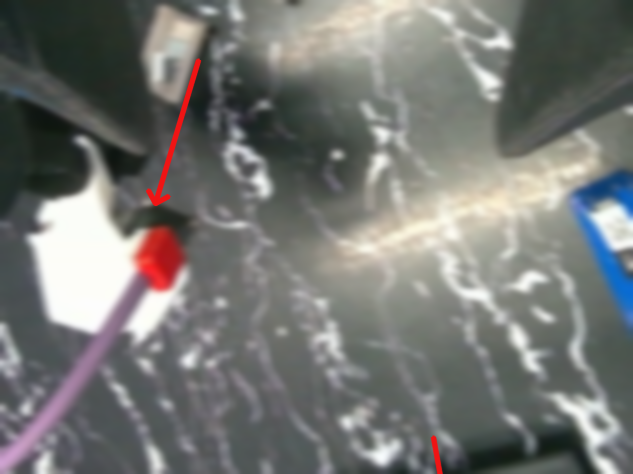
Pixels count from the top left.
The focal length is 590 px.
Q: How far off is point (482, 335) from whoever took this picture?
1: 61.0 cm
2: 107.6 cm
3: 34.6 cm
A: 3
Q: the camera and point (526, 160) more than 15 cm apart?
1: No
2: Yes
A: 2
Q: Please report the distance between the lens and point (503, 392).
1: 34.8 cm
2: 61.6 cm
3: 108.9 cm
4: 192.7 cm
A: 1
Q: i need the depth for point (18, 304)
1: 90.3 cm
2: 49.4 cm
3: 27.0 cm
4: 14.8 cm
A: 2
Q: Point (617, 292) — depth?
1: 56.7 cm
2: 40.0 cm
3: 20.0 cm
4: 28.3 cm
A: 4
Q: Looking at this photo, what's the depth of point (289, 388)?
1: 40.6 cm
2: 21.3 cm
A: 1
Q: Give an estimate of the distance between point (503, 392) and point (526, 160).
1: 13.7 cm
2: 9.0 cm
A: 1
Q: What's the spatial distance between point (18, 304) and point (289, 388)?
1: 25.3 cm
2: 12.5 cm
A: 1
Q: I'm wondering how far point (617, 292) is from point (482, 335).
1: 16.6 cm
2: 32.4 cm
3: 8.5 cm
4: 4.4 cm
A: 3
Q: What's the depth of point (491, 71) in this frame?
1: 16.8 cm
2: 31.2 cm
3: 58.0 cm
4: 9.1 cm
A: 2
